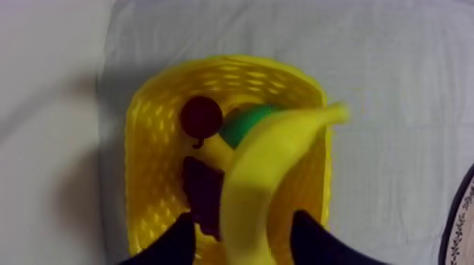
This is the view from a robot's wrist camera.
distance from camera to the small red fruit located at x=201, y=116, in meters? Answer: About 0.306 meters from the camera.
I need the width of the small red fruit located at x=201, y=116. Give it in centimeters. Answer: It measures about 4.9 centimeters.
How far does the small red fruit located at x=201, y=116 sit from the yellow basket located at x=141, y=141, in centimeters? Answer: That's roughly 7.4 centimeters.
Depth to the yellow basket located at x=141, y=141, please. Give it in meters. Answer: Looks like 0.269 meters.
